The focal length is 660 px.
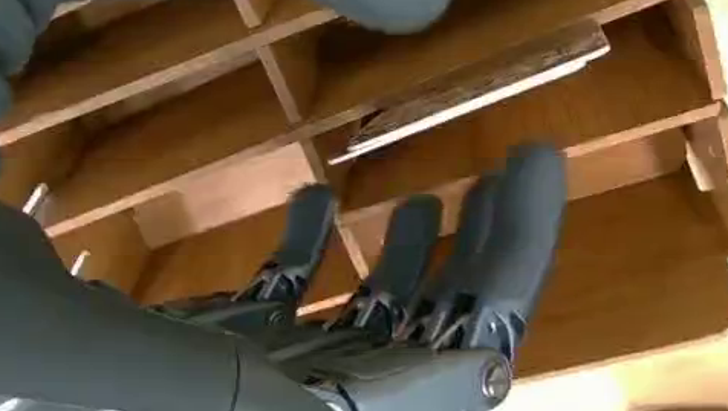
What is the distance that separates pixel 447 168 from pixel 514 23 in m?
0.042

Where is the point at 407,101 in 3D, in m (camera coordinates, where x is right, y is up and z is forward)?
(0.011, 0.026, 0.164)

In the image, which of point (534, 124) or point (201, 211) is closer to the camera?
point (534, 124)

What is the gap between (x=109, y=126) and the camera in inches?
9.62

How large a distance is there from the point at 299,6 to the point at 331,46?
0.111 ft

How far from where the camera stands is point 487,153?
17.7 cm

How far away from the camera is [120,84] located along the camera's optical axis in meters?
0.189

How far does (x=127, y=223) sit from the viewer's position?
259 millimetres

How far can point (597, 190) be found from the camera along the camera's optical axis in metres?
0.219

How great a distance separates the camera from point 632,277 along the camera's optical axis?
0.190 metres

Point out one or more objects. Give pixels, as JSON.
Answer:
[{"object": "card", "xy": [477, 89]}]

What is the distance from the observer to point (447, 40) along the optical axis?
180 millimetres

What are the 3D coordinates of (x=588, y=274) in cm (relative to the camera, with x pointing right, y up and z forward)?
(6.9, -2.1, 19.8)

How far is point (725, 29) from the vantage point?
0.800 feet

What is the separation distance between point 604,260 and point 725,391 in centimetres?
32.4

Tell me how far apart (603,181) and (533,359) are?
0.228 feet
